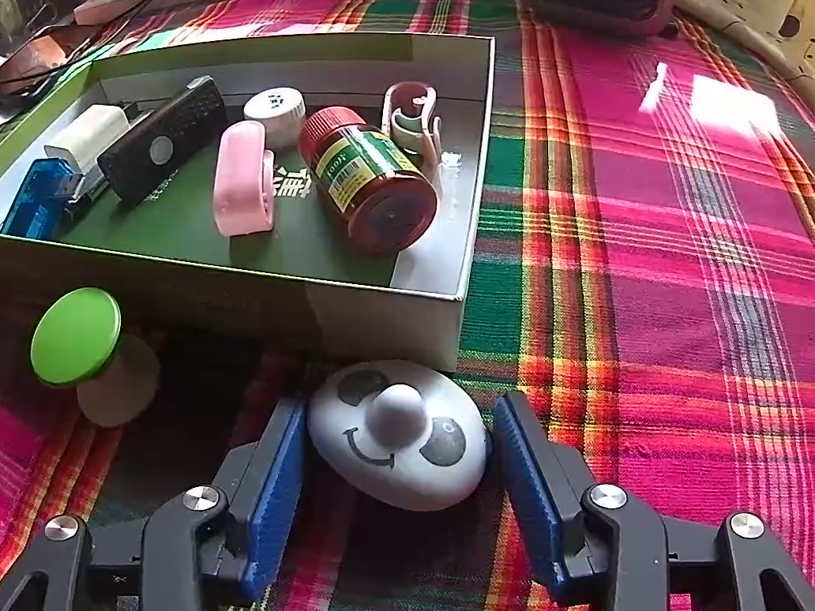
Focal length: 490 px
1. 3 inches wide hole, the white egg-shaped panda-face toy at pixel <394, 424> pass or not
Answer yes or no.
yes
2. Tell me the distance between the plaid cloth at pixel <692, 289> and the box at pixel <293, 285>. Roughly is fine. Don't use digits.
five inches
